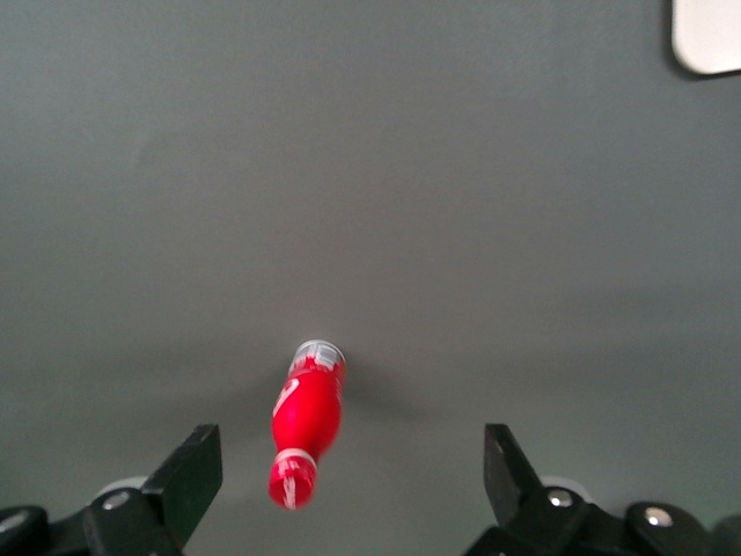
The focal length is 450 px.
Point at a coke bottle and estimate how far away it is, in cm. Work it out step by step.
Position in the image: (306, 422)
Opposite edges: (273, 412), (335, 437)
Apparent size = √((335 - 273)² + (437 - 412)²) = 67 px
True size ≈ 5.1 cm
Distance from the camera = focal length × true size / apparent size = 450 × 5.1 / 67 = 34.3 cm
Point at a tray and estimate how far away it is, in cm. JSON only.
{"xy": [709, 36], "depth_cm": 39.0}
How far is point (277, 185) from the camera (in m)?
0.411
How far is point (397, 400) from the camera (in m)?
0.474
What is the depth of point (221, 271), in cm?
43.0
